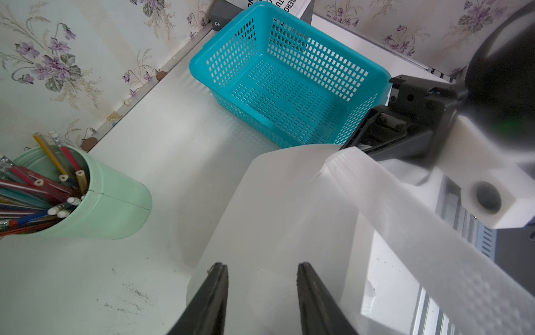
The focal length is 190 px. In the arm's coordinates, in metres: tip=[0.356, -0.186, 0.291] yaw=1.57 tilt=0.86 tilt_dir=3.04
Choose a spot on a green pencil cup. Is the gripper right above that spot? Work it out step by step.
Green pencil cup: at (110, 202)
Going straight down, the gripper lands at: (247, 254)
Error right in the picture ≈ -0.191 m
Error up in the picture ≈ 0.064 m
Picture right, in the arm's axes = (cos(yaw), sin(yaw)) = (cos(1.57), sin(1.57)) = (0.001, 1.000)
Picture up, in the arm's axes = (-sin(yaw), cos(yaw)) = (-1.000, 0.001)
Move = error right × picture right + error up × picture up = -0.191 × (0.001, 1.000) + 0.064 × (-1.000, 0.001) = (-0.064, -0.191) m
New position = tip + move = (0.356, -0.186) + (-0.064, -0.191) = (0.292, -0.377) m
Distance to move = √((-0.064)² + (-0.191)²) = 0.201 m
Lined up (within 0.02 m)? 0.201 ≥ 0.02, so no
